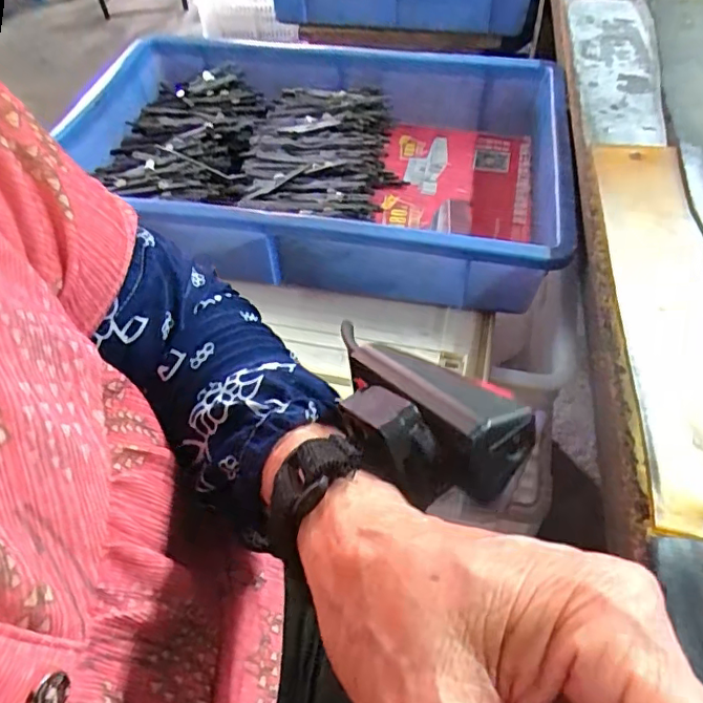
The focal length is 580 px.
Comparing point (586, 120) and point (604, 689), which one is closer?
point (604, 689)

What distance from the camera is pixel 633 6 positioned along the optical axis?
0.540 metres

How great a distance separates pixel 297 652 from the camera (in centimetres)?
35.3

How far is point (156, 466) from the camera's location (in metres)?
0.235

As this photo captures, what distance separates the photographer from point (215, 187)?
51.7 cm

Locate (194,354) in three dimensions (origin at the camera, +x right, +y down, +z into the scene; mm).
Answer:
(-73, 1, 272)

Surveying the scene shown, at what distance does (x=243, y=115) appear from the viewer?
55.0cm

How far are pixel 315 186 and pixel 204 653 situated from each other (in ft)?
1.142

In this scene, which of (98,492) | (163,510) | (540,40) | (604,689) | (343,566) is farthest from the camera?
(540,40)

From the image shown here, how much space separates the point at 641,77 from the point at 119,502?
0.494 m

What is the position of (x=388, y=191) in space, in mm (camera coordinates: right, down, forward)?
(35, -151, 551)

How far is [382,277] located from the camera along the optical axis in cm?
43.9

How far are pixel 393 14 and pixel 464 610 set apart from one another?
3.201 feet

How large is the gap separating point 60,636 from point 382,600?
0.353 ft

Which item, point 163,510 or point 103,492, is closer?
point 103,492

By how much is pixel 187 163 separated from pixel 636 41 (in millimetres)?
404

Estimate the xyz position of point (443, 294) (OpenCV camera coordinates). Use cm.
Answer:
(7.0, -4.3, 44.4)

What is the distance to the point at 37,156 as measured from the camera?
7.96 inches

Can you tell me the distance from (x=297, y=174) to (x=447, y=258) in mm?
160

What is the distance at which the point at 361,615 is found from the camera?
0.462ft

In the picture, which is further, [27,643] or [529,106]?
[529,106]

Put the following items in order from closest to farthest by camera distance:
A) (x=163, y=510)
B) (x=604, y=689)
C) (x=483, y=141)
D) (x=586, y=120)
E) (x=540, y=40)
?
1. (x=604, y=689)
2. (x=163, y=510)
3. (x=586, y=120)
4. (x=483, y=141)
5. (x=540, y=40)

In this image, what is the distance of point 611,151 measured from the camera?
0.401m
